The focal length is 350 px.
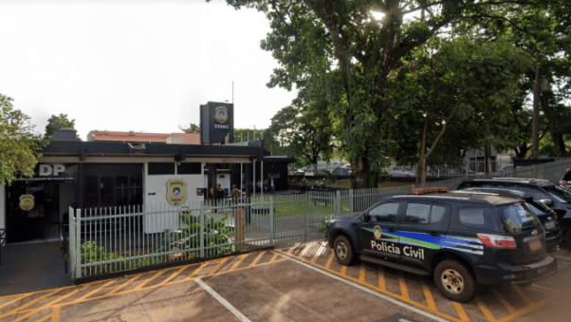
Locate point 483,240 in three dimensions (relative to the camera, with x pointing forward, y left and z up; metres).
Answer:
(5.84, -3.28, -1.33)

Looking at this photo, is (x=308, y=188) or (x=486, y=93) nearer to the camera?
(x=486, y=93)

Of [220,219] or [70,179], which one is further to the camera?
[70,179]

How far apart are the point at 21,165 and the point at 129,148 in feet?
13.1

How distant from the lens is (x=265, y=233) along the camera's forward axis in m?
10.8

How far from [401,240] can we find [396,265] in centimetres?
55

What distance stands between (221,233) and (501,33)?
1683 cm

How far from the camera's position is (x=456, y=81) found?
1594cm

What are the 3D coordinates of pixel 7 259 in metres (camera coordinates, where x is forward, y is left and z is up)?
(10.22, 8.27, -2.94)

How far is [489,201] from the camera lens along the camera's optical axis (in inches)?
239

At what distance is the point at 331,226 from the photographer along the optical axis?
8862 millimetres

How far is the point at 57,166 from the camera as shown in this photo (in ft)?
45.3

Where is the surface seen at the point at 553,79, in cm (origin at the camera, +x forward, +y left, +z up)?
(2614, -1950, 590)

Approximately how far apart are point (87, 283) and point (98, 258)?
77 centimetres

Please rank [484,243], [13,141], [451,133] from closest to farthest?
[484,243] < [13,141] < [451,133]

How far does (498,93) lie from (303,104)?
73.0 ft

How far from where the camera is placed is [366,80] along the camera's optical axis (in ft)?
45.6

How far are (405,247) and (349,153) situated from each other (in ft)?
25.3

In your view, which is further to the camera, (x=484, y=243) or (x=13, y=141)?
(x=13, y=141)

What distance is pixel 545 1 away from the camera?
48.5 ft

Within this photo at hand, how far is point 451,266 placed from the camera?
627cm

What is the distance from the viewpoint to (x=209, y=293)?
688cm

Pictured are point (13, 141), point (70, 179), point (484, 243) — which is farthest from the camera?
point (70, 179)
